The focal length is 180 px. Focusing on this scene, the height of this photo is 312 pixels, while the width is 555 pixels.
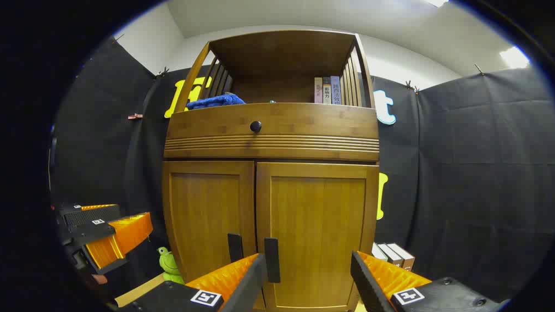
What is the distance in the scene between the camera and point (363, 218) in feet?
1.082

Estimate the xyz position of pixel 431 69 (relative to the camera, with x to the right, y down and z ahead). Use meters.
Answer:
(1.456, -1.090, 1.044)

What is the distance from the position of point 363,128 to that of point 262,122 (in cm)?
23.4

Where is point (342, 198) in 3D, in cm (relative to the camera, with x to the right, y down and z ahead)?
(13.8, 10.3, 34.5)

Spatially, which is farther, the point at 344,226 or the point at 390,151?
the point at 390,151

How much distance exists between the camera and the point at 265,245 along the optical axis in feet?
1.098

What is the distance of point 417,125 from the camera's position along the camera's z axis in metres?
0.936

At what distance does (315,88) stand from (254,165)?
46.7cm

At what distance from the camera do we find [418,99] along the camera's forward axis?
95.7 cm

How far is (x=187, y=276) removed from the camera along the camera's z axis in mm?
368

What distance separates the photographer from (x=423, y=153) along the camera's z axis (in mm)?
865

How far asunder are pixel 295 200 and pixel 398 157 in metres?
0.891

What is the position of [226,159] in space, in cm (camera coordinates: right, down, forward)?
(-12.1, 0.7, 40.0)

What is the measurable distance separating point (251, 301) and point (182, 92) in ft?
2.015

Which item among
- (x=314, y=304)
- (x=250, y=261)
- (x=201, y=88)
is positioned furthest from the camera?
(x=201, y=88)

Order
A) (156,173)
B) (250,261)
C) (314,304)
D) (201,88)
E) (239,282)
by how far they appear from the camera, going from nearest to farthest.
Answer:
(239,282) < (250,261) < (314,304) < (201,88) < (156,173)

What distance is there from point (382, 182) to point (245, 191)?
0.845m

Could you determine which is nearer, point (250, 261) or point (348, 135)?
point (250, 261)

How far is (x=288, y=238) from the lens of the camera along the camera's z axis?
348 mm

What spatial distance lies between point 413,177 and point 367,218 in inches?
34.24

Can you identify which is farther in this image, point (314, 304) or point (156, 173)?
point (156, 173)

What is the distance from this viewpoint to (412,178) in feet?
2.863

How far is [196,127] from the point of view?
42.1cm
